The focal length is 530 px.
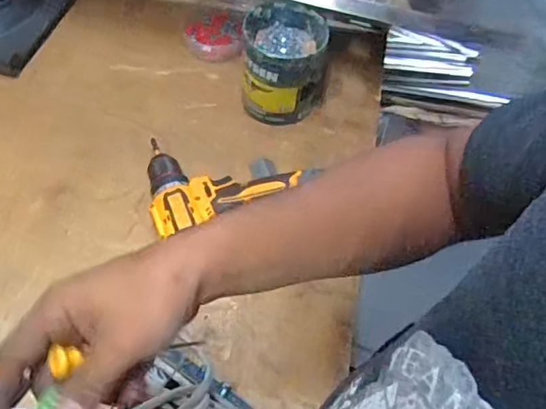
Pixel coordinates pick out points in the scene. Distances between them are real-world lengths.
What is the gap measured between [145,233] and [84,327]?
354 mm

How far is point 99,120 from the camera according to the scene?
2.335ft

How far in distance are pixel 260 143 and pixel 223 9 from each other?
0.911 ft

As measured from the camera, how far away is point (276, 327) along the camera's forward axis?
23.45 inches

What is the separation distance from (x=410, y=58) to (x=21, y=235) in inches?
36.03

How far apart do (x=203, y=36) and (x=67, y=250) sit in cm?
39.0

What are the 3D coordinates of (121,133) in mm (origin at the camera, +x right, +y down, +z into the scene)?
(-207, -97, 701)

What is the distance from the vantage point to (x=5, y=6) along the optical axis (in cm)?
77.0

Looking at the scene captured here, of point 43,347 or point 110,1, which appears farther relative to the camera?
point 110,1

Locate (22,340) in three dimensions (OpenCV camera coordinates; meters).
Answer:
(-0.137, 0.074, 0.285)

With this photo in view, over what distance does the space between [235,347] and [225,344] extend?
0.012m

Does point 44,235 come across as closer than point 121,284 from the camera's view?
No

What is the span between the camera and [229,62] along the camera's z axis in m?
0.802

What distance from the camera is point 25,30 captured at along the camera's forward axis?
2.473 ft

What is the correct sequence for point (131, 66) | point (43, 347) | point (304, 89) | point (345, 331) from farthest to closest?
point (131, 66), point (304, 89), point (345, 331), point (43, 347)

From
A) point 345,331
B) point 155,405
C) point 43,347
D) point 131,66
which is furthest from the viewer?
point 131,66

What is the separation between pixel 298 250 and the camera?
363 millimetres

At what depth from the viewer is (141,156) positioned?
0.677 meters

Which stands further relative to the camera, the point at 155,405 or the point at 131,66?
the point at 131,66

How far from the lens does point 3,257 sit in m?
0.604

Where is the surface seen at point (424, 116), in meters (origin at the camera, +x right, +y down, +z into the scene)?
(0.316, -0.190, 1.143)

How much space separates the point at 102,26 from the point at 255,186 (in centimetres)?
39.4

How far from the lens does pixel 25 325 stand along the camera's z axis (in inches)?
11.30
